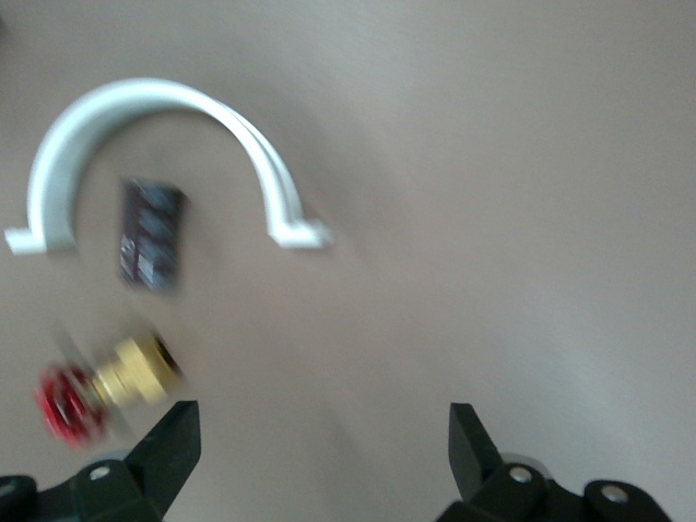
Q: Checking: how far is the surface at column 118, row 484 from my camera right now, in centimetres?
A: 10.0
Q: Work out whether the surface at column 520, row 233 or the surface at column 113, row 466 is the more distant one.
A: surface at column 520, row 233
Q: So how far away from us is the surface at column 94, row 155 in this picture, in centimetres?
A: 26.9
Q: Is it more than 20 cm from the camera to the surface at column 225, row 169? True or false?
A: true
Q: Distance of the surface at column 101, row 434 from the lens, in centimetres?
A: 30.3
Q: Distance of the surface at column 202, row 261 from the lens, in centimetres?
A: 27.0
